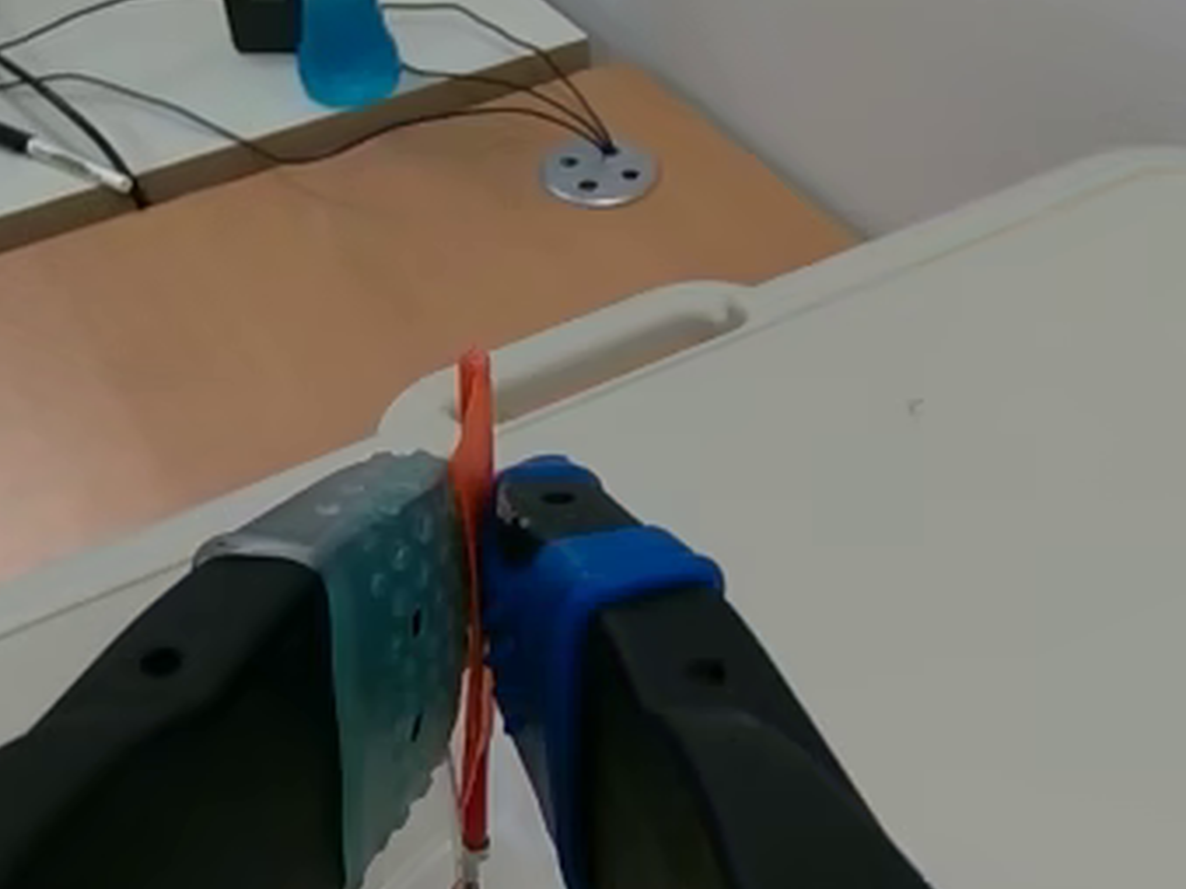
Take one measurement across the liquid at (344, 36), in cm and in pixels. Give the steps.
Physical size ≈ 5.9 cm
Edges: (302, 36), (390, 36)
Apparent size = 390 - 302 = 88 px
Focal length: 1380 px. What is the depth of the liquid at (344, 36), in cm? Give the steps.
Distance = focal length × physical size / apparent size = 1380 × 5.9 / 88 = 92.5 cm
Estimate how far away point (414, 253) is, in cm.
83.8
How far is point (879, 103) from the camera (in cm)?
79.4
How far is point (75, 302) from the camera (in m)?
0.81
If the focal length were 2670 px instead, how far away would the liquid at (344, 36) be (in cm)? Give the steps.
Distance = focal length × physical size / apparent size = 2670 × 5.9 / 88 = 179.0 cm
